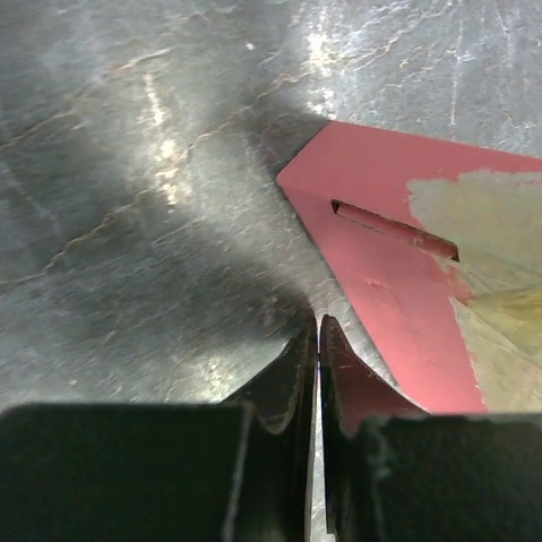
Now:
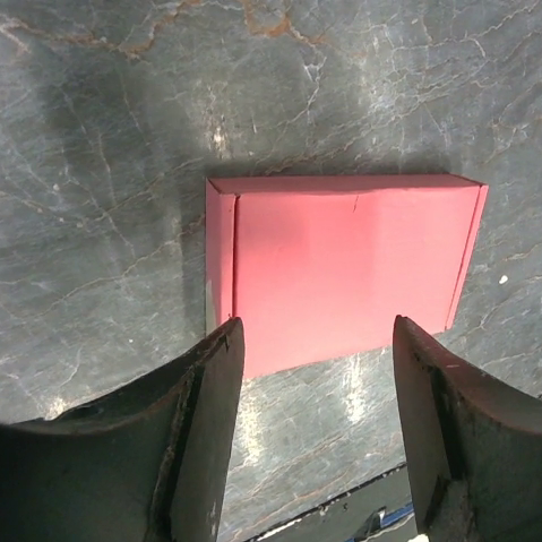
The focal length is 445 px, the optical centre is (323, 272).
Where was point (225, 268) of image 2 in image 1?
moved
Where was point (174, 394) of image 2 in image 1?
on the gripper
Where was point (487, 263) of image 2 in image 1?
hidden
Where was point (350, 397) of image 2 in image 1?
hidden
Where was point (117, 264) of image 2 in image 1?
[29, 253]
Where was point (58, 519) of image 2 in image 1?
on the gripper
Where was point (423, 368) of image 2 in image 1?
on the gripper
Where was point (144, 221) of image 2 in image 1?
[71, 170]
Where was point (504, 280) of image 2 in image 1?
out of view
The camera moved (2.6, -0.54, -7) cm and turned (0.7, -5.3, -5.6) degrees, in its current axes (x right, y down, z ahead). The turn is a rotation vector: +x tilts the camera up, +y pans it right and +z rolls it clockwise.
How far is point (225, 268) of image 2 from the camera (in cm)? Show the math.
Same point in image 1: it moved, so can't triangulate
Estimated depth ≈ 16.2 cm
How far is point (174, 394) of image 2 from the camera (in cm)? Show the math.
Same point in image 1: it moves with the camera, so can't triangulate
Estimated depth ≈ 8.5 cm
